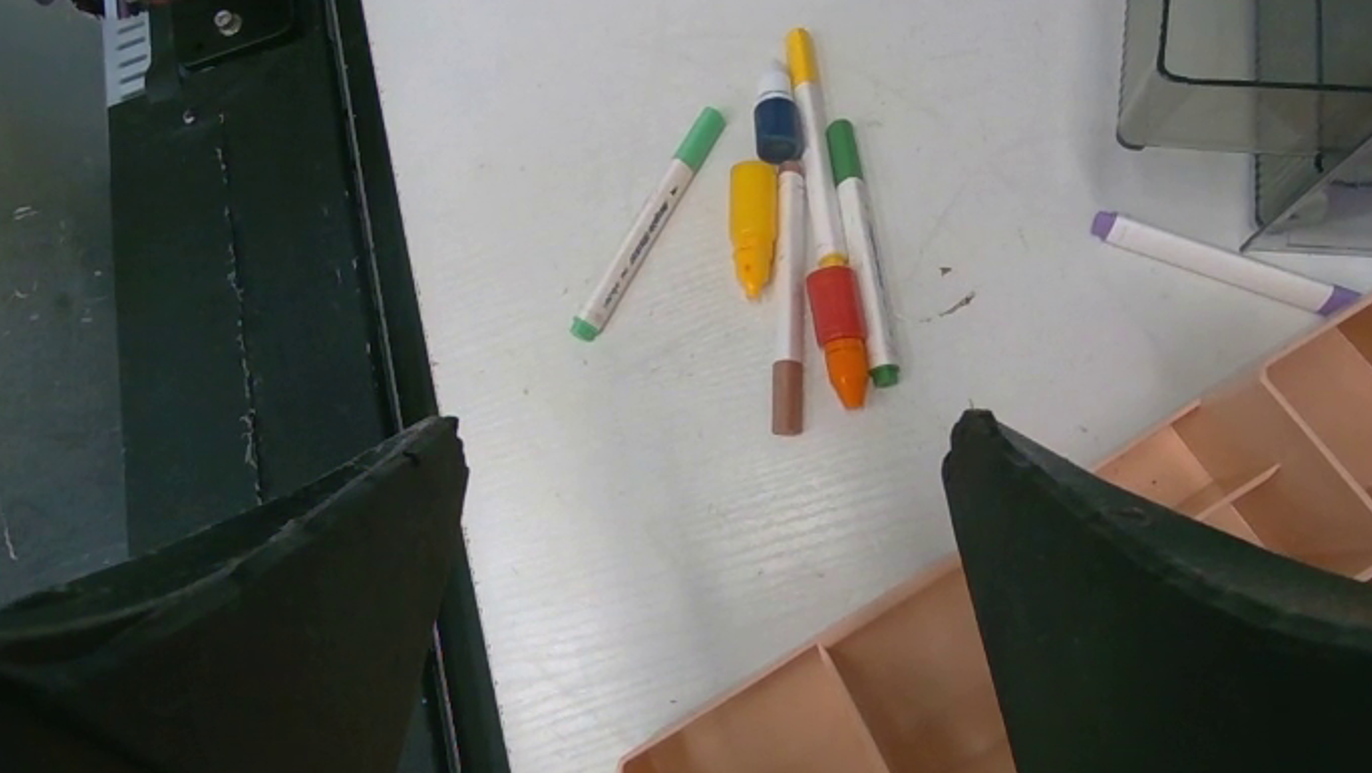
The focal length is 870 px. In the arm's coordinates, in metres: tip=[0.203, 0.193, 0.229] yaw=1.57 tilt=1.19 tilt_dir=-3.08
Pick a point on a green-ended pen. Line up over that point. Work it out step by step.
Green-ended pen: pixel (707, 129)
Going straight down, the gripper lands at: (786, 535)
Error right in the image ≈ -0.031 m
Error up in the image ≈ 0.183 m
Image right, in the arm's axes = (cos(yaw), sin(yaw)) = (cos(1.57), sin(1.57)) = (0.001, 1.000)
Image up, in the arm's axes = (-sin(yaw), cos(yaw)) = (-1.000, 0.001)
Move = error right × image right + error up × image up = -0.031 × (0.001, 1.000) + 0.183 × (-1.000, 0.001) = (-0.183, -0.031) m
Goal = tip + move = (0.203, 0.193) + (-0.183, -0.031) = (0.020, 0.162) m
Length of the move = √((-0.183)² + (-0.031)²) = 0.186 m
Lined up already (within 0.02 m)? 0.186 ≥ 0.02, so no
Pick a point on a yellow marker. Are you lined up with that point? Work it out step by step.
Yellow marker: pixel (755, 174)
Going straight down, the gripper lands at: (786, 535)
Error right in the image ≈ -0.008 m
Error up in the image ≈ 0.153 m
Image right, in the arm's axes = (cos(yaw), sin(yaw)) = (cos(1.57), sin(1.57)) = (0.001, 1.000)
Image up, in the arm's axes = (-sin(yaw), cos(yaw)) = (-1.000, 0.001)
Move = error right × image right + error up × image up = -0.008 × (0.001, 1.000) + 0.153 × (-1.000, 0.001) = (-0.153, -0.008) m
Goal = tip + move = (0.203, 0.193) + (-0.153, -0.008) = (0.050, 0.185) m
Length of the move = √((-0.153)² + (-0.008)²) = 0.153 m
Lined up (within 0.02 m)? 0.153 ≥ 0.02, so no
